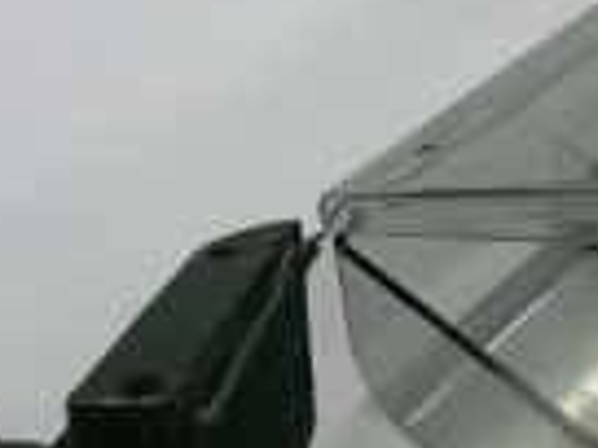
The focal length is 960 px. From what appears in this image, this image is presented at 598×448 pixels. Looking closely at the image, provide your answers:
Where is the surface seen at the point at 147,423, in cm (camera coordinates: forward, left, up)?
(7.3, 1.0, -1.4)

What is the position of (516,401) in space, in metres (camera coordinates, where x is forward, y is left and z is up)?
(0.137, -0.032, -0.026)

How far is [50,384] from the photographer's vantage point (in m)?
0.201

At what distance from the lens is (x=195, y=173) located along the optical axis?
237 millimetres

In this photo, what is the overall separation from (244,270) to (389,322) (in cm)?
7.0

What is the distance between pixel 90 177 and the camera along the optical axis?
24.0cm

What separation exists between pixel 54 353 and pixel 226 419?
13.4 centimetres

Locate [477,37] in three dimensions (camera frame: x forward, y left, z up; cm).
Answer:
(26.8, -5.1, 5.3)

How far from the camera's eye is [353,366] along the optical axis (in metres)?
0.195

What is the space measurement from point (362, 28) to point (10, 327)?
124 mm

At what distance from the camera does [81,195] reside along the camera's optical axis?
0.774ft

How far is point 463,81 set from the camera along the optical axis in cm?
25.5

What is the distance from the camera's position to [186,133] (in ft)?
0.814

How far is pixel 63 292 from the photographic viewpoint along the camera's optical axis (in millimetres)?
217

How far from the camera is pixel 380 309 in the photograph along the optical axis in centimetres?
15.7
